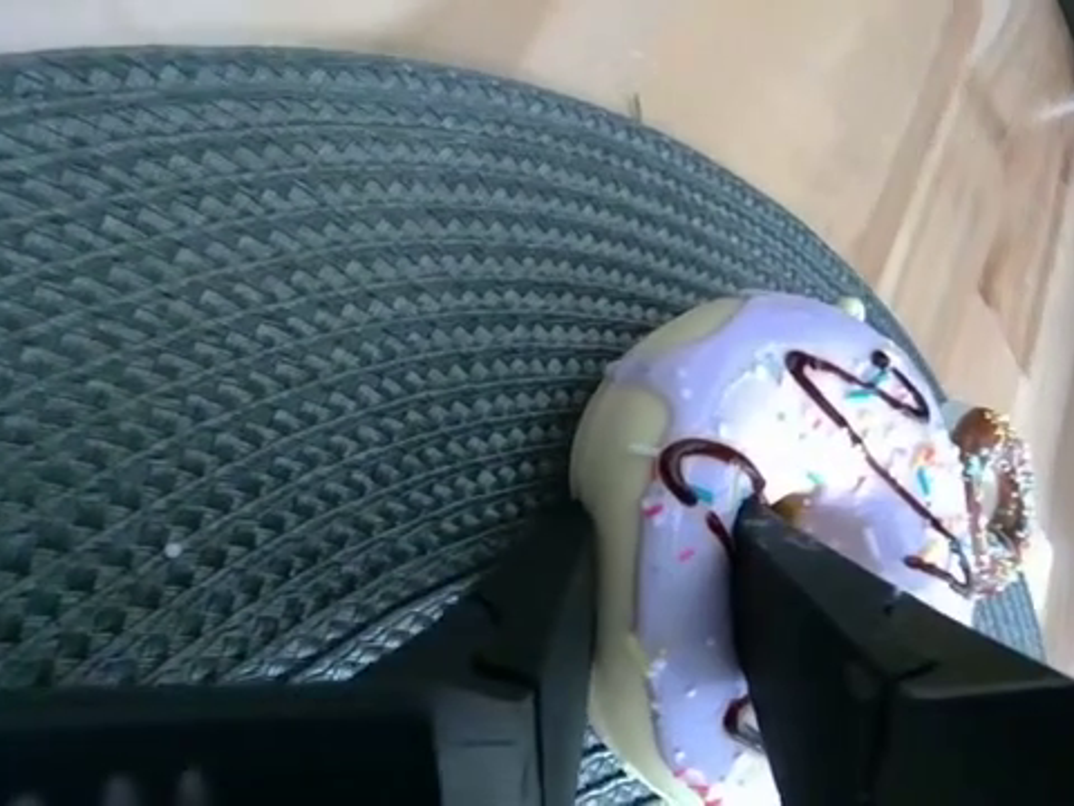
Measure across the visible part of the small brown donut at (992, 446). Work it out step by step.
Actual size ≈ 3.7 cm
Edges: (986, 409), (1010, 582)
Size in pixels = √((1010 − 986)² + (582 − 409)²) = 175 px
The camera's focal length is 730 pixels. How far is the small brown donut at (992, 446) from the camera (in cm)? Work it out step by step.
Depth = focal length × actual size / size in pixels = 730 × 3.7 / 175 = 15.4 cm
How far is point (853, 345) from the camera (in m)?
0.108
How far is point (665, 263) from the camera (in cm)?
13.5
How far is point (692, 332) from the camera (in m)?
0.104
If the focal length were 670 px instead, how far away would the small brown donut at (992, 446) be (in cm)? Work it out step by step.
Depth = focal length × actual size / size in pixels = 670 × 3.7 / 175 = 14.2 cm
